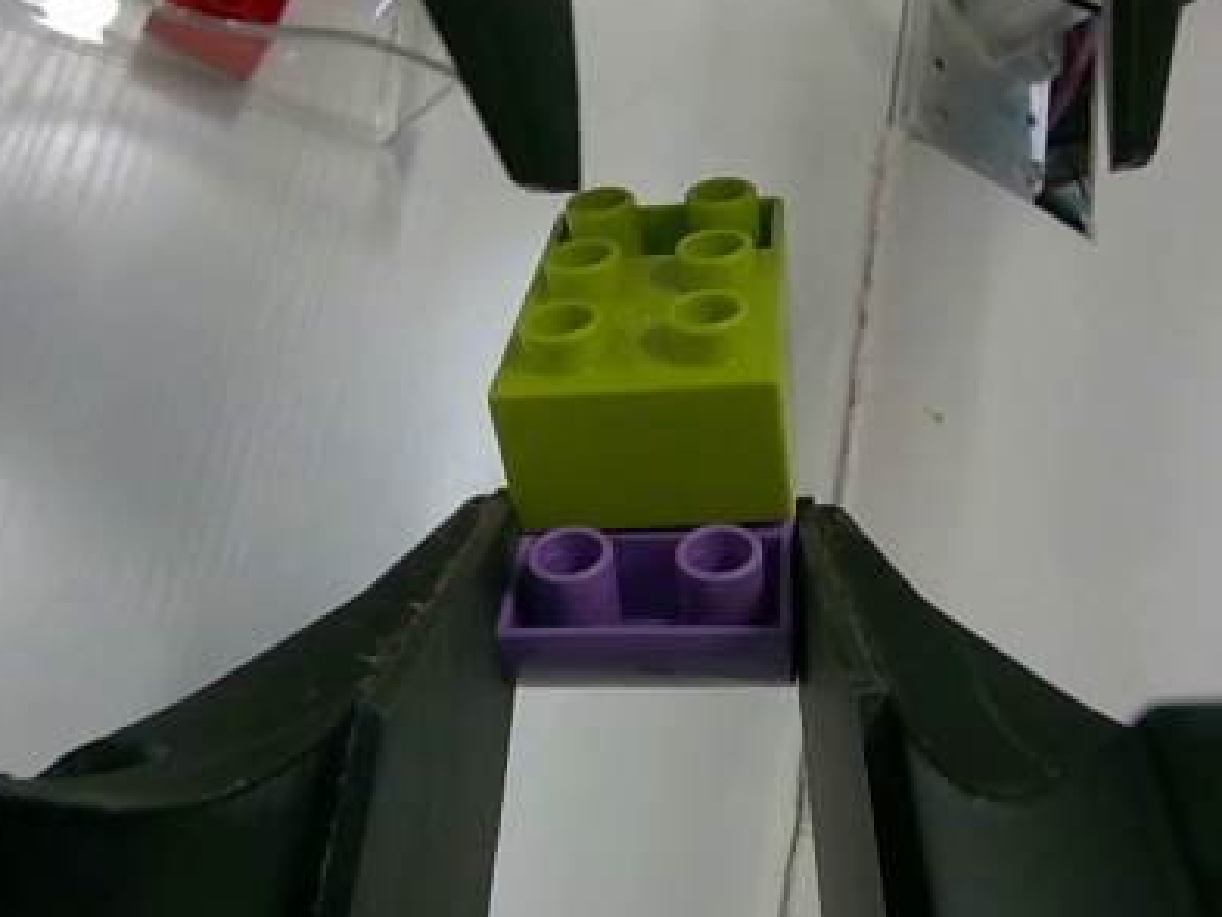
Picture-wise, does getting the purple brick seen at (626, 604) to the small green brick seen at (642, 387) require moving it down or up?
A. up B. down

A.

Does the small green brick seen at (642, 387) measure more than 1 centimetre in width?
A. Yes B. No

A.

